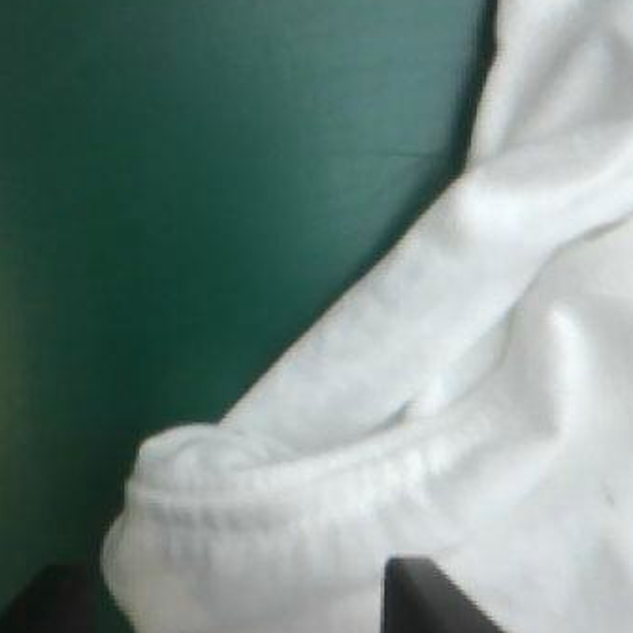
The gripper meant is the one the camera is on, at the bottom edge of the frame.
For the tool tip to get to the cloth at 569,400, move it 2 inches right, 0 inches up and 2 inches forward.
